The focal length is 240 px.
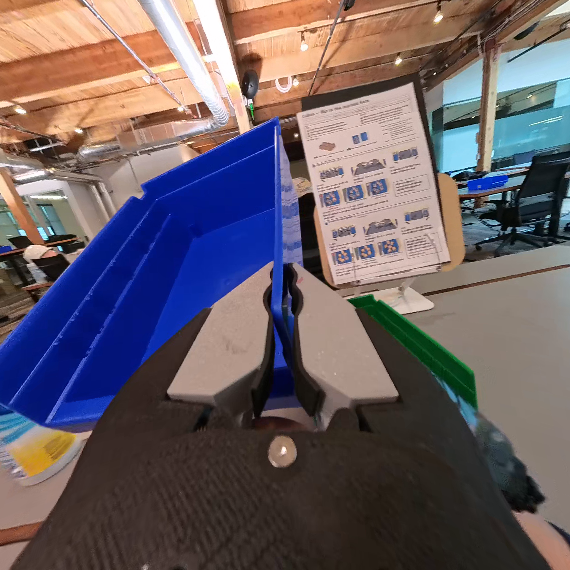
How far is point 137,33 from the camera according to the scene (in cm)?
312.5

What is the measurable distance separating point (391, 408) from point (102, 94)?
20.666ft

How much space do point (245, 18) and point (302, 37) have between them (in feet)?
3.539

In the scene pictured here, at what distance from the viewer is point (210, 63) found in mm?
3717

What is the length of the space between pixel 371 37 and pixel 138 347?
20.386 ft

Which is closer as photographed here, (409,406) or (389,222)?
(409,406)

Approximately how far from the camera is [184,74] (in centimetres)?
413.9

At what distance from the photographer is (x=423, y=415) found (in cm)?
6.0

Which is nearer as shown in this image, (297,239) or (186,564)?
(186,564)

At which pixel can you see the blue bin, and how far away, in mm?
(197, 277), 310 mm

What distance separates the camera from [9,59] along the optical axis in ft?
10.192

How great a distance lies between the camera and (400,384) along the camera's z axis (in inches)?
2.66

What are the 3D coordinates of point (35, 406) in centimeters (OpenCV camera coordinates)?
(-18.0, 8.8, 17.3)

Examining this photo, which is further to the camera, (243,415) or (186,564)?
(243,415)

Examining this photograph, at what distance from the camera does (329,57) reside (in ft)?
14.114

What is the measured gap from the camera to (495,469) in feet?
0.485

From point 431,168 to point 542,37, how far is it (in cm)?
758.9

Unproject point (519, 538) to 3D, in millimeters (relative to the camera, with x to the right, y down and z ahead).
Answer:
(42, 45, 42)
